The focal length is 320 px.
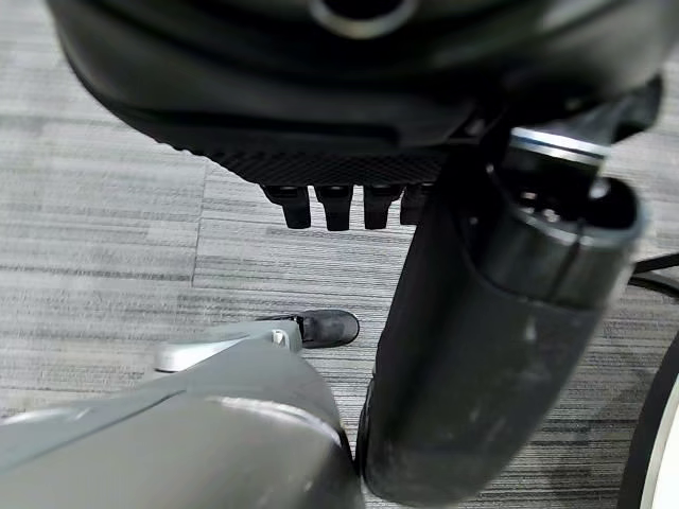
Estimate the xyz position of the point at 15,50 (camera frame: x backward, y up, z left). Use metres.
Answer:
(-0.649, 0.453, 0.715)

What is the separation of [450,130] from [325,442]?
9.9 centimetres

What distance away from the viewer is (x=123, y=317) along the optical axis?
575mm

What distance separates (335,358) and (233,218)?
0.33m

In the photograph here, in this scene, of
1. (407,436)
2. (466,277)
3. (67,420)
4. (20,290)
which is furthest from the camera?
(20,290)

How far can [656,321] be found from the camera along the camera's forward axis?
0.68 m

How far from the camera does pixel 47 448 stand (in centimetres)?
9.1

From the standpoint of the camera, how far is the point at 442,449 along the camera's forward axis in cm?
7.2

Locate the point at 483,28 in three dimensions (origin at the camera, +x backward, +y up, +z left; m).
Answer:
(-0.043, 0.031, -0.017)

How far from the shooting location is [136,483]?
0.280 feet

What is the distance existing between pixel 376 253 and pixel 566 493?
22.10 inches

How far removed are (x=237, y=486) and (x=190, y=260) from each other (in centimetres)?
58.7

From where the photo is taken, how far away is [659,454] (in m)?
0.25

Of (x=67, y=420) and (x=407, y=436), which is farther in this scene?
(x=67, y=420)

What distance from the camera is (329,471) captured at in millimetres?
100

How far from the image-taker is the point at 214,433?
0.347ft

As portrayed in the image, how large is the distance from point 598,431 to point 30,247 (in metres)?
1.12

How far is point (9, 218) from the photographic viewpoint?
1.933ft

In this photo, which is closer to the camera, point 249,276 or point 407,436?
point 407,436

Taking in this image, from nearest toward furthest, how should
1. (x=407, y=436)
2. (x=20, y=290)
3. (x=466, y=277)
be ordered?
(x=466, y=277) < (x=407, y=436) < (x=20, y=290)

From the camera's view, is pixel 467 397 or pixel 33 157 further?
pixel 33 157

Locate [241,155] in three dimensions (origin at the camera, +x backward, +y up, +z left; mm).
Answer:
(-76, 26, 27)
